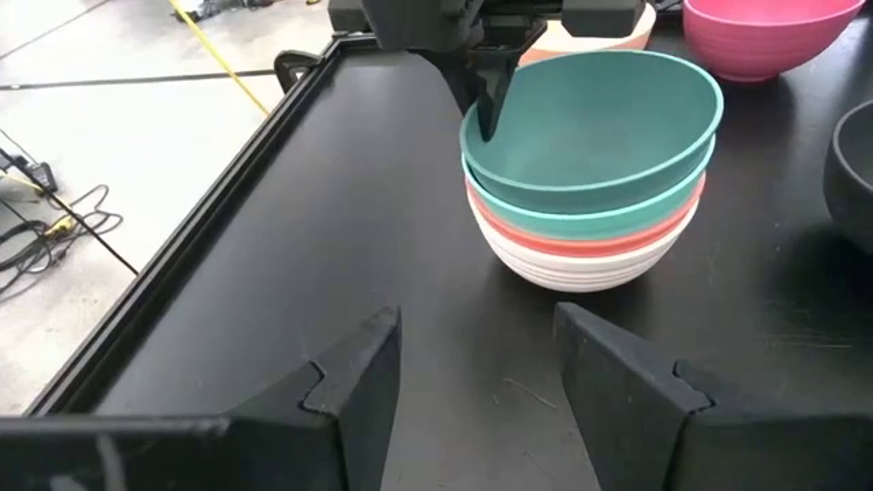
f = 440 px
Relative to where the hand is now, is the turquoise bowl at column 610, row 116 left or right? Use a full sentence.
For alignment with the turquoise bowl at column 610, row 116, the direction of travel is right.
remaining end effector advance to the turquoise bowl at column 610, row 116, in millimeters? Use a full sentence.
Along the gripper's pointing direction, the turquoise bowl at column 610, row 116 lies ahead of the fingertips by 240 millimetres.
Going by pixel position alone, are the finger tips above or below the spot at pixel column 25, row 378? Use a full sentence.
In the frame, the finger tips are above the spot at pixel column 25, row 378.
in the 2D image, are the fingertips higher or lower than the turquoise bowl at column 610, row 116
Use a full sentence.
In the 2D image, the fingertips appear lower than the turquoise bowl at column 610, row 116.
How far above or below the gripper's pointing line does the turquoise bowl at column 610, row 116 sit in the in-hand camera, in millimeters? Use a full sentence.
To bring the jaws onto the turquoise bowl at column 610, row 116 vertically in the wrist view, the gripper should travel 37 millimetres up.
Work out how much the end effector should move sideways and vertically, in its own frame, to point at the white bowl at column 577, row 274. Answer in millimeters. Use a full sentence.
In the tool frame, pointing the fingers straight at the white bowl at column 577, row 274 calls for a shift of 71 millimetres to the right and 49 millimetres down.
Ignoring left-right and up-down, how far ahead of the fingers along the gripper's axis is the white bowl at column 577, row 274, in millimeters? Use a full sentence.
Measured along the approach axis, the fingertips are short of the white bowl at column 577, row 274 by 146 millimetres.
